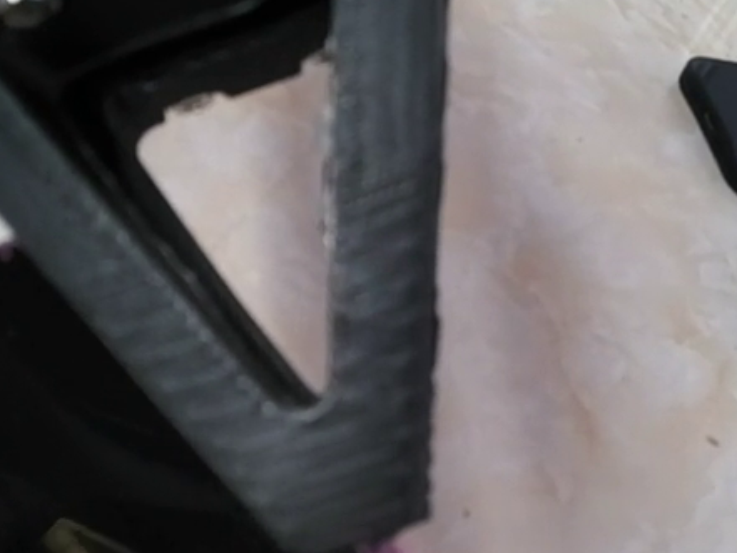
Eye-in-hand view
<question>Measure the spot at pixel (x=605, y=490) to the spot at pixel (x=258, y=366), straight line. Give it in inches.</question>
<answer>6.6 in.</answer>
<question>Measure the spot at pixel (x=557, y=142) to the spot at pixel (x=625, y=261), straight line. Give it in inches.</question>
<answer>2.1 in.</answer>
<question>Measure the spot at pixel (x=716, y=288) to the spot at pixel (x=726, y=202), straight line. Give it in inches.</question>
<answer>1.9 in.</answer>
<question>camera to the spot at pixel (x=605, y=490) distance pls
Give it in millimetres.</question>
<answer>227 mm.</answer>
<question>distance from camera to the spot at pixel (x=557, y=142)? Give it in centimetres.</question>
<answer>30.7 cm.</answer>
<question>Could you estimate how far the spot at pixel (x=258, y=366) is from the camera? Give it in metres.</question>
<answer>0.086 m.</answer>
